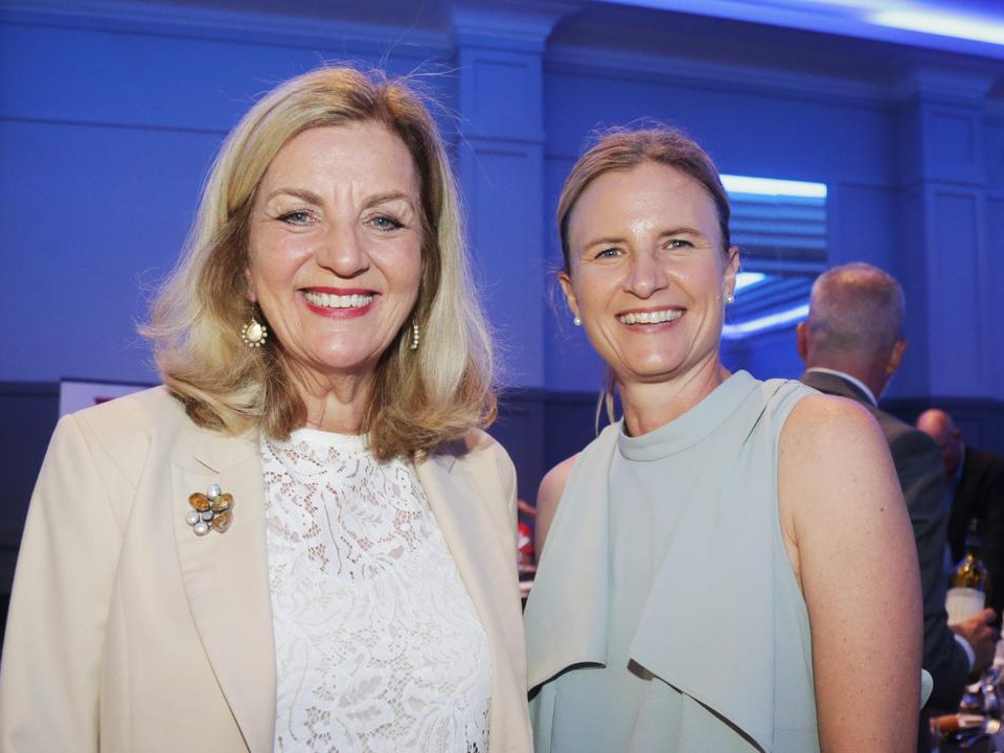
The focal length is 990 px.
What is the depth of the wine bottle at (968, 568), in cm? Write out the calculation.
Opposite edges: (972, 519), (966, 622)
Actual size ≈ 32.1 cm
Apparent size = sqrt((972 - 966)^2 + (622 - 519)^2) = 103 px
Depth = focal length * actual size / apparent size = 990 * 32.1 / 103 = 308.5 cm
